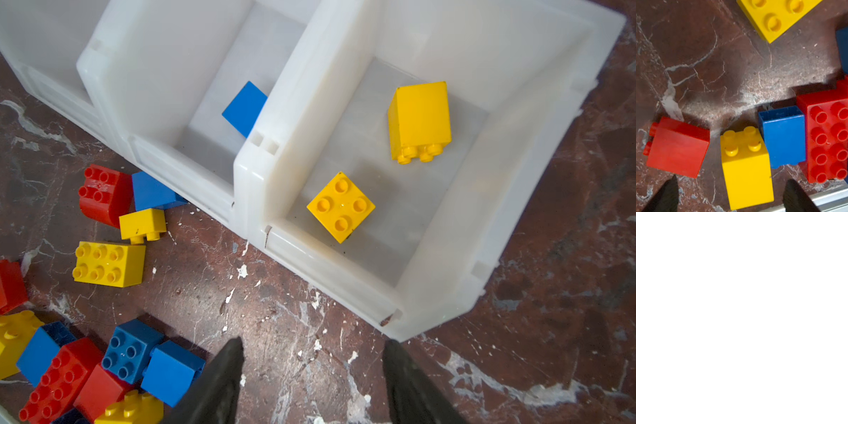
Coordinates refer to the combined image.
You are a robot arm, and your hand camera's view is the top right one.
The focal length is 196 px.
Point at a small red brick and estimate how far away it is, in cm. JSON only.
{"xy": [677, 147], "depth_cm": 14.0}
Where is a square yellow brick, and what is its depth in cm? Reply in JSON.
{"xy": [745, 168], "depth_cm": 13.0}
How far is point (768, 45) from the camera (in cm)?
14.2
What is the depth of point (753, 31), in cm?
13.9
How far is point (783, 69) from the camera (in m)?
0.148
